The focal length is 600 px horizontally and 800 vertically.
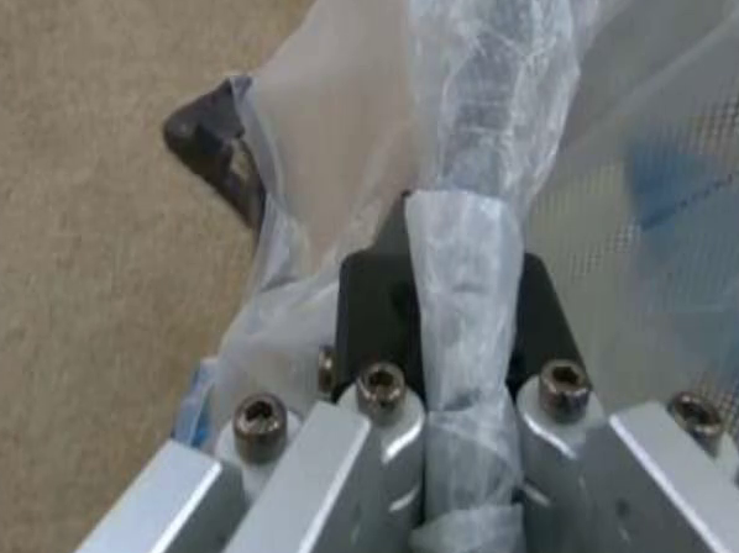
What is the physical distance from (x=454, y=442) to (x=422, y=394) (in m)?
0.011

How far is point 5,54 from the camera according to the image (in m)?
0.466

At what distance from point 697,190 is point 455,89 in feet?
0.487

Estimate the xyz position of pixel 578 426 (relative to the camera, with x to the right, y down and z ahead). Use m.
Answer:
(0.033, 0.018, 0.095)

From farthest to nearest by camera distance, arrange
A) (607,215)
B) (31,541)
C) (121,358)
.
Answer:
(121,358)
(31,541)
(607,215)

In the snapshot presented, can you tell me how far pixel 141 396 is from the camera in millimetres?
384

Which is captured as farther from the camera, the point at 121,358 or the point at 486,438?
the point at 121,358

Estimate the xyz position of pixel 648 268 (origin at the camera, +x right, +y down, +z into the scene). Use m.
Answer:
(0.111, -0.002, 0.240)

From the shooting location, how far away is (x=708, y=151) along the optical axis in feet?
0.670

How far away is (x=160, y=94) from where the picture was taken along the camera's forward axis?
481 millimetres

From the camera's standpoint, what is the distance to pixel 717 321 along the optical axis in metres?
0.234

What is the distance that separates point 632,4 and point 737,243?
10.6 cm

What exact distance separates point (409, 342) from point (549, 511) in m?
0.031

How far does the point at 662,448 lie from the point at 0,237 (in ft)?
1.429

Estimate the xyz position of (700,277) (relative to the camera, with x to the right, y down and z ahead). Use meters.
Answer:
(0.127, 0.000, 0.230)

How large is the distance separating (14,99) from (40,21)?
6.5 centimetres

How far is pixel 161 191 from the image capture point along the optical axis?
0.446 metres

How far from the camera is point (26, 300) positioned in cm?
39.3

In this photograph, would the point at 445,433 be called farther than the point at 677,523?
Yes

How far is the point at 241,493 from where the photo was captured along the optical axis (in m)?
0.089

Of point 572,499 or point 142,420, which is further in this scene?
point 142,420

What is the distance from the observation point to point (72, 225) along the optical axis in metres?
0.421

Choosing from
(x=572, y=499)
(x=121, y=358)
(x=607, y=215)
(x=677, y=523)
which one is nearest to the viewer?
(x=677, y=523)
